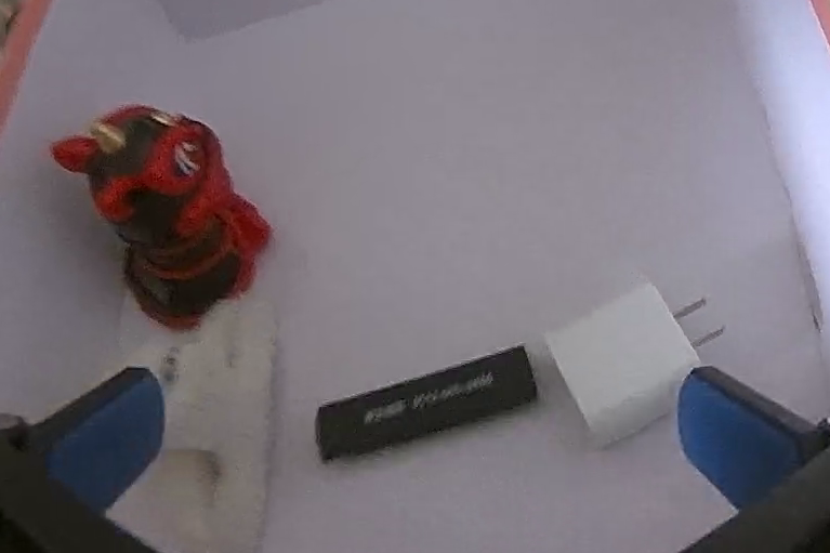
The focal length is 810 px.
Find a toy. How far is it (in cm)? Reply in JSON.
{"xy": [153, 167], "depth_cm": 29.5}
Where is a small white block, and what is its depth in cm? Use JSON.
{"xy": [622, 357], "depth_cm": 25.4}
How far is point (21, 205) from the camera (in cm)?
29.8
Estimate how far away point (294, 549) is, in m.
0.28
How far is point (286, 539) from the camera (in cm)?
28.0
